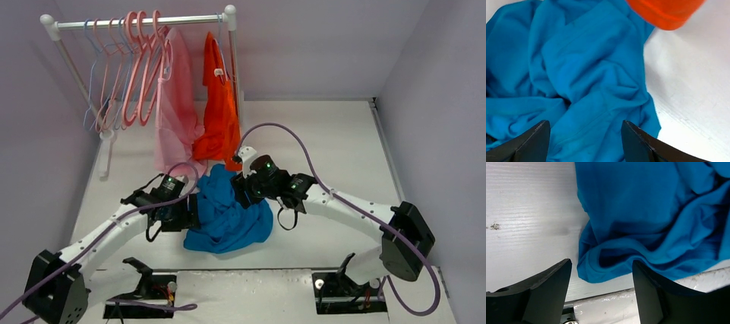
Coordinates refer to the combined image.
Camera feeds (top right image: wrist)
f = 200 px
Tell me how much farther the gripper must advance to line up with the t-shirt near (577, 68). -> About 86 mm.
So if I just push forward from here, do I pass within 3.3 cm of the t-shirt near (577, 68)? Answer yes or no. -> Yes.
